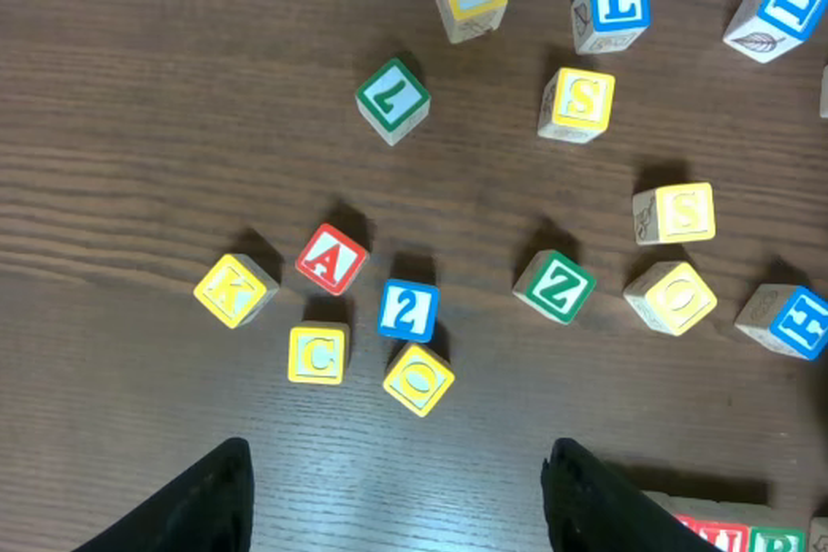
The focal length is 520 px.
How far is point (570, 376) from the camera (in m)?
0.31
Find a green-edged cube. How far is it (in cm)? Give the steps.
Location: (776, 544)
Edge pixels: (749, 547), (804, 550)
Apparent size = √((804 - 749)² + (550 - 547)²) = 55 px
Physical size ≈ 3.0 cm
Distance = focal length × physical size / apparent size = 520 × 3.0 / 55 = 28.4 cm
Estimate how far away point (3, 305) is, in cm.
31.3
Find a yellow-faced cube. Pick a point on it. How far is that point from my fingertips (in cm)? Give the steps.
Where the fingertips would meet: at (388, 468), depth ≈ 9.5 cm
Yellow-faced cube: at (419, 378), depth ≈ 27.9 cm
Ahead = object depth - fingertip depth = 27.9 - 9.5 = 18.4 cm
Right of the fingertips ≈ 1.5 cm
Down from the fingertips ≈ 1.6 cm
Straight-line distance = √(ahead² + right² + down²) = √(18.4² + 1.5² + 1.6²) = 18.5 cm
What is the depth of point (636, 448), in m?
0.31
